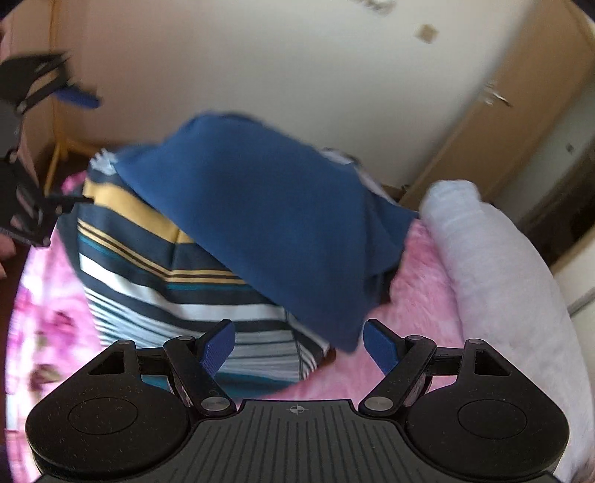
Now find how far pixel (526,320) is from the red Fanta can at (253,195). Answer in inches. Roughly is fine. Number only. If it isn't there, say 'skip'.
skip
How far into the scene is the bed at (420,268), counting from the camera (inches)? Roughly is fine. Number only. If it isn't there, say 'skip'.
22
